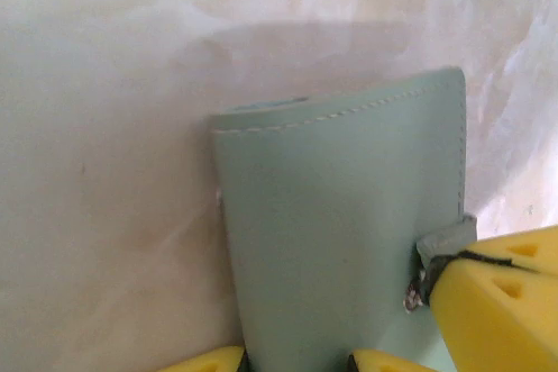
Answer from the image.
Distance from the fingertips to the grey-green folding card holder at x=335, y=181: 42mm.
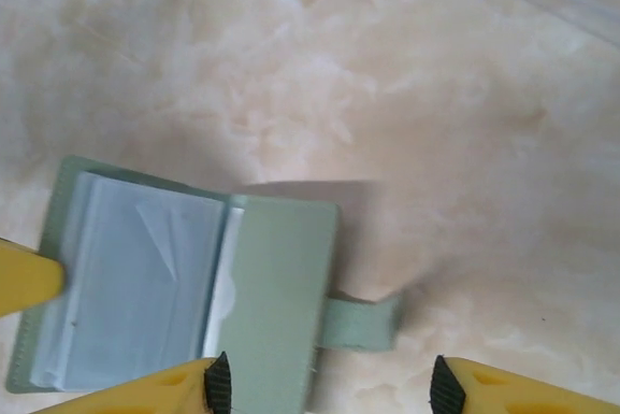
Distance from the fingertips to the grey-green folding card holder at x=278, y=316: 99mm.
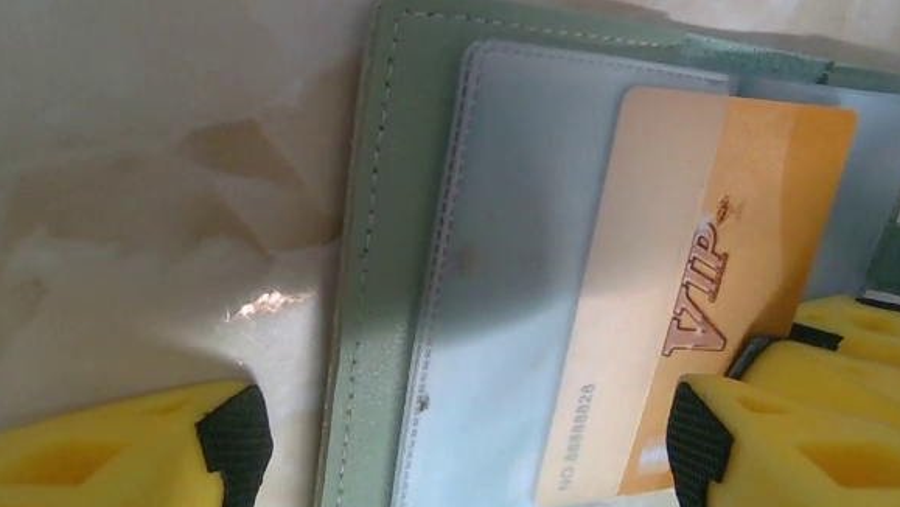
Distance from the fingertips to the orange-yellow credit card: 60mm.
